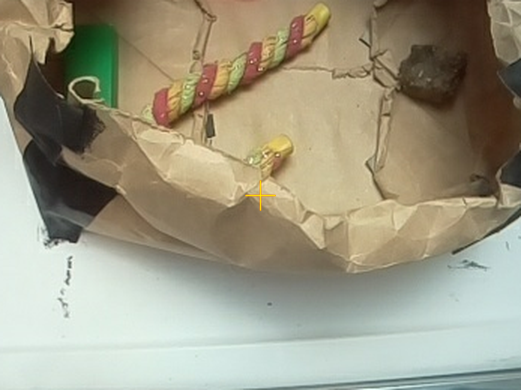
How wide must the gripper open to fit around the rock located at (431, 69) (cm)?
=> ~3.6 cm
